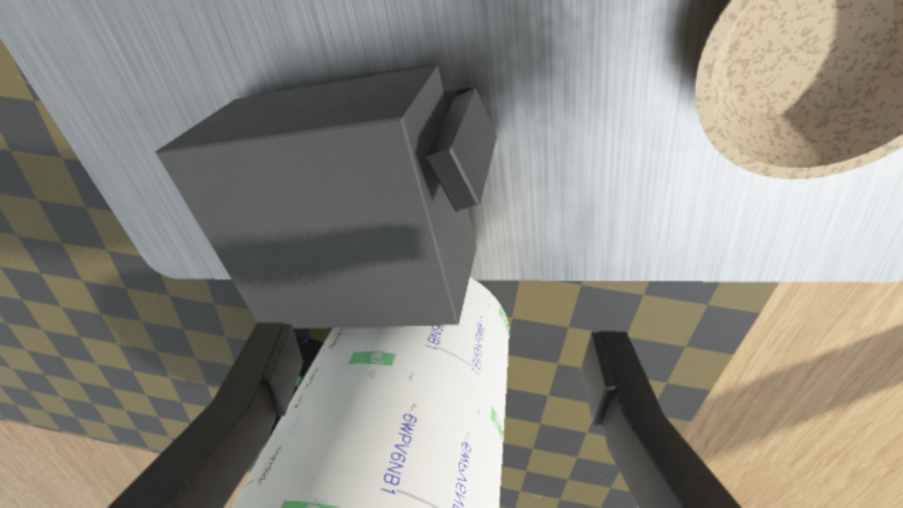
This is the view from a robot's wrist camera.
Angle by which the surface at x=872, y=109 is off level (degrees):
65
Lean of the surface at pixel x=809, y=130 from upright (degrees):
27
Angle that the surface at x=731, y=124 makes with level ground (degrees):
68
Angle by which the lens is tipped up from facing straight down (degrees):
39
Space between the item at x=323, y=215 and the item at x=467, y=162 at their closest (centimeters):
0.4
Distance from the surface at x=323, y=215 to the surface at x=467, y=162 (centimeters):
5.6
